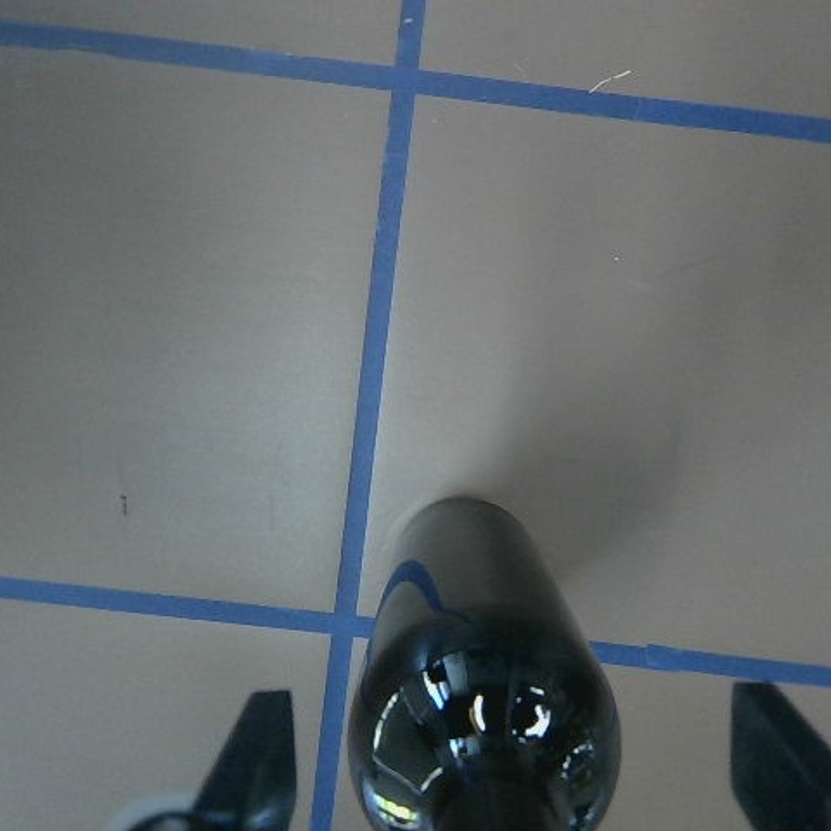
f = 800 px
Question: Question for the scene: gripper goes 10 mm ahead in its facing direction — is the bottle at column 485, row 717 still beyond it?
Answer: yes

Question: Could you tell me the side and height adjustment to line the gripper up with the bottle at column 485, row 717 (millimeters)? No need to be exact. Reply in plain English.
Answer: Slide 4 mm to the left and 16 mm down.

